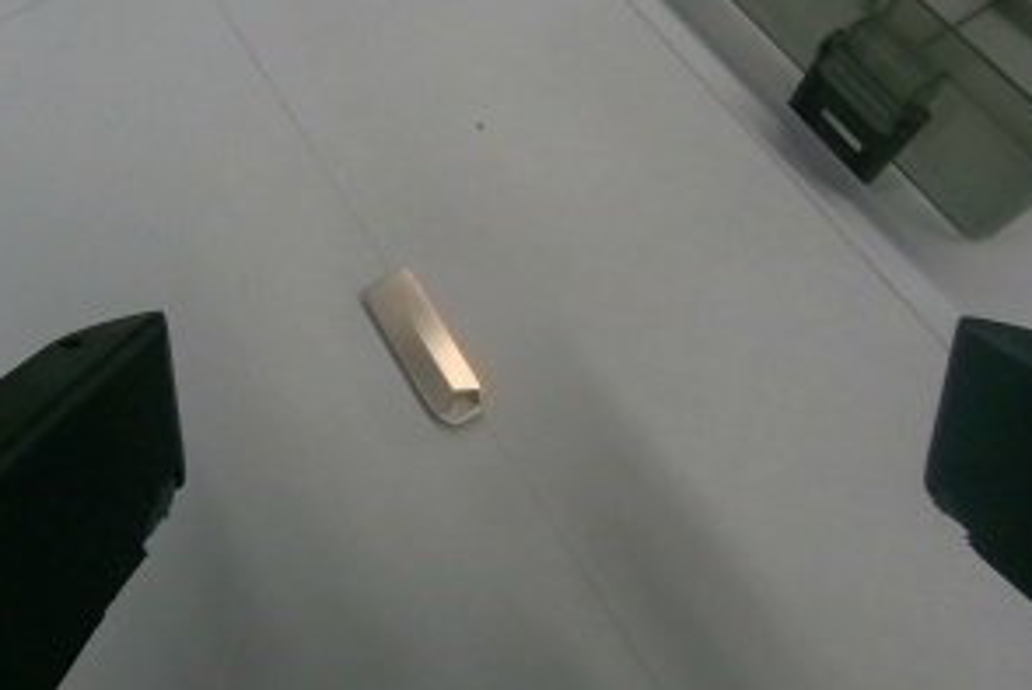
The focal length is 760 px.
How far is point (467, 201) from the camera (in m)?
0.18
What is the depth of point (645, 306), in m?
0.17
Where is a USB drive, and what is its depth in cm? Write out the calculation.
Position in the image: (425, 345)
Edge pixels: (381, 276), (467, 420)
Size in the image = √((467 - 381)² + (420 - 276)²) = 168 px
Actual size ≈ 3.9 cm
Distance from the camera = focal length · actual size / size in the image = 760 · 3.9 / 168 = 17.6 cm
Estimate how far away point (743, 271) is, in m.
0.17
